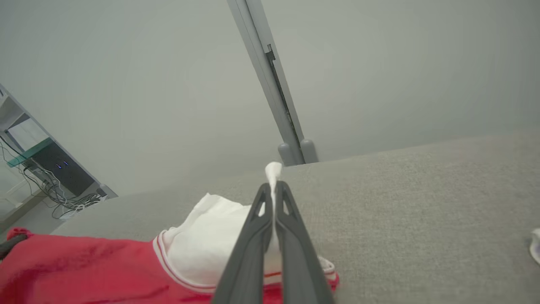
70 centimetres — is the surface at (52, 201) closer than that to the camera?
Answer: no
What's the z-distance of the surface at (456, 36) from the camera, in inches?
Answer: 15.4 inches
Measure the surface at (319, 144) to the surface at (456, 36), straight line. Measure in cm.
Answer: 37.9 centimetres
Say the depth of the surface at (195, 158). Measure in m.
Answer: 0.799 metres
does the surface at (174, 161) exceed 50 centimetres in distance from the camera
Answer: yes
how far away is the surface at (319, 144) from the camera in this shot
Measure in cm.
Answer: 63.1 centimetres
